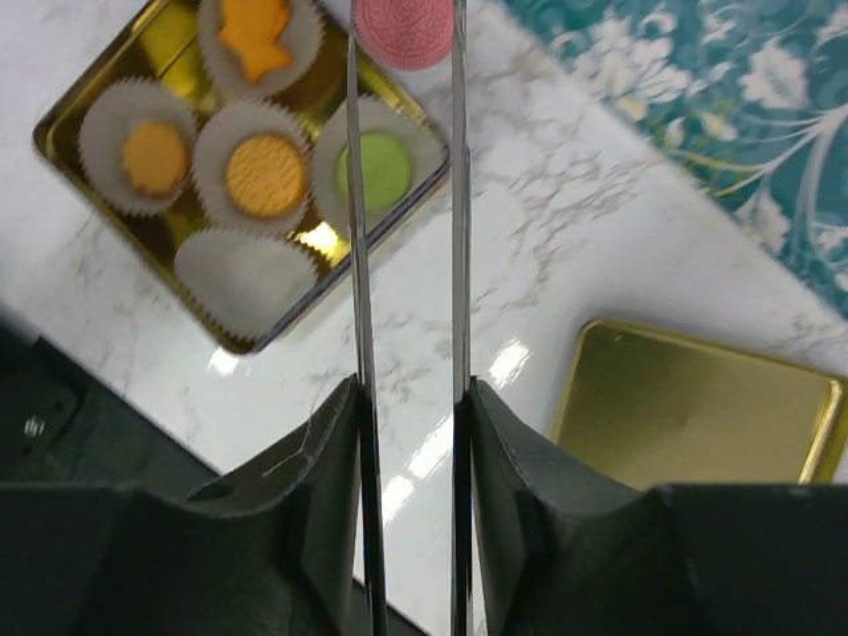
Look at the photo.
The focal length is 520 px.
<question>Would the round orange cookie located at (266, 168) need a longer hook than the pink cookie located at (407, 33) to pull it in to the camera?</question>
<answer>Yes</answer>
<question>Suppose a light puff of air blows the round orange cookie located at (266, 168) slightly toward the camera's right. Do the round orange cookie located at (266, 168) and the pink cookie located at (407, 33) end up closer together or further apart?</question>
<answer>Closer together</answer>
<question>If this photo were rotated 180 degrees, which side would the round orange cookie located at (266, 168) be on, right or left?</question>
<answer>Right</answer>
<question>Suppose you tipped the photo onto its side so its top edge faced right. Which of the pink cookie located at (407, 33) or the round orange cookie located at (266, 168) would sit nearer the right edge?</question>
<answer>The pink cookie</answer>
